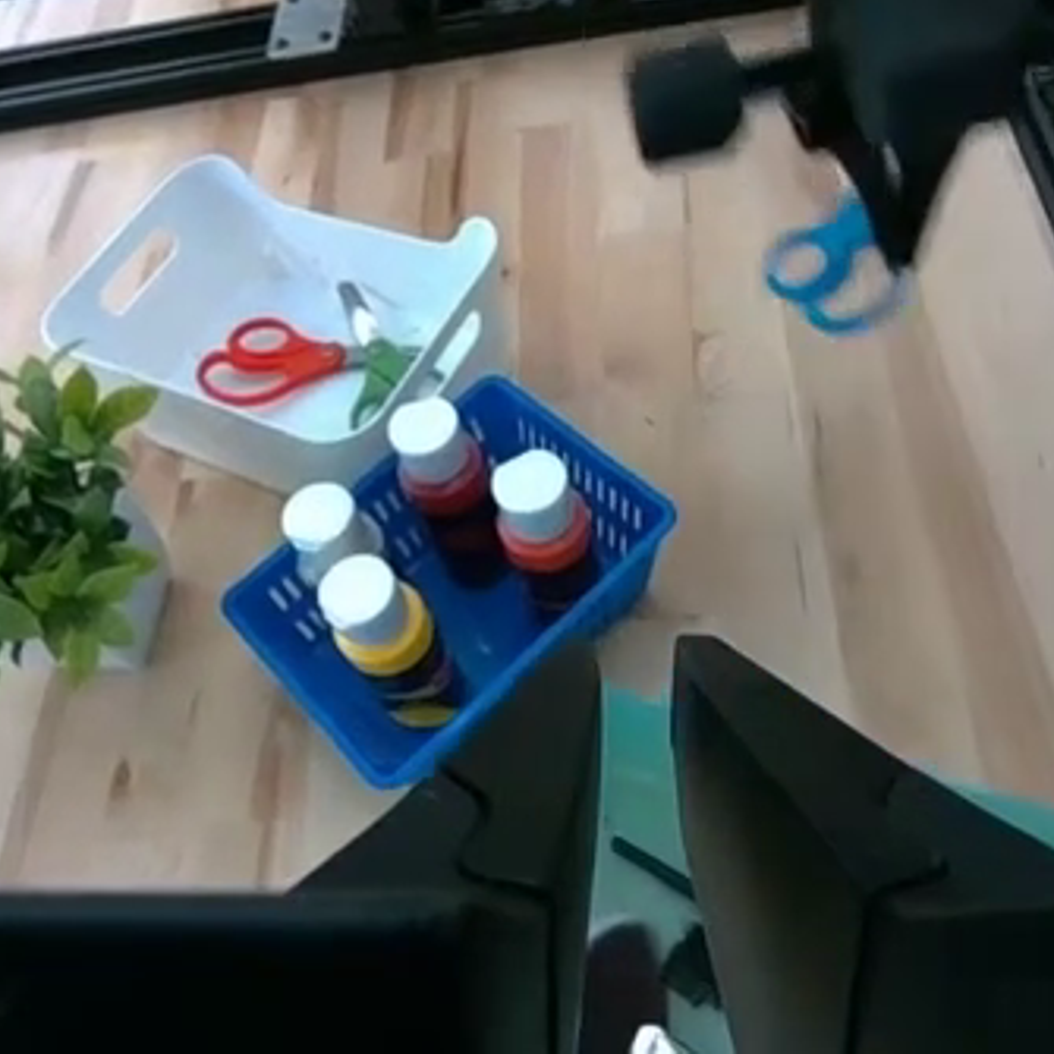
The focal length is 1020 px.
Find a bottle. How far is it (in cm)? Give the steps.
Pixel: (369, 602)
Endpoints: (355, 664), (431, 620)
Apparent size = √((431 - 355)² + (664 - 620)²) = 88 px
True size ≈ 3.1 cm
Depth = focal length × true size / apparent size = 1020 × 3.1 / 88 = 35.9 cm
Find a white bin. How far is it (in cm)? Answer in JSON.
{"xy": [259, 262], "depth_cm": 56.3}
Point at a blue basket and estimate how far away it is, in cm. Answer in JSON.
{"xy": [489, 640], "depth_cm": 43.7}
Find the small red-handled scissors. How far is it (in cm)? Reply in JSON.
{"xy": [278, 360], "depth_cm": 52.3}
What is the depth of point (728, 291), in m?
0.53
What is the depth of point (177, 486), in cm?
51.7
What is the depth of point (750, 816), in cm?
7.8
